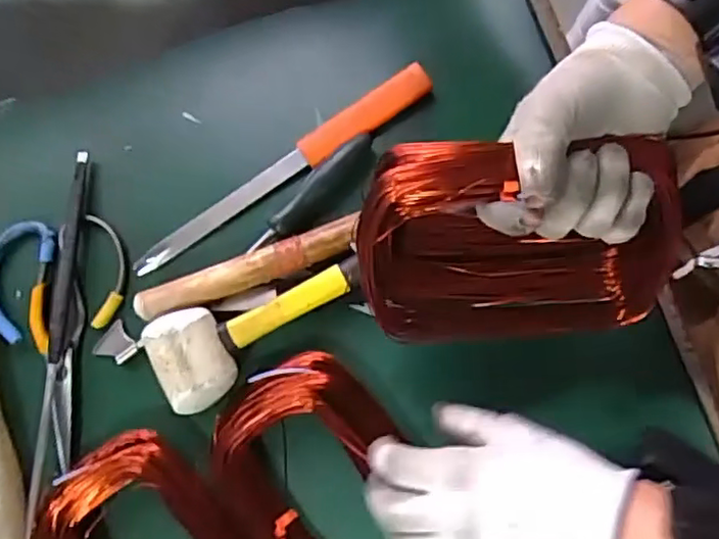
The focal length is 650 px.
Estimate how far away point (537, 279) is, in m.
0.333
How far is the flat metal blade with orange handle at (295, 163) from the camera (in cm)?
50.7
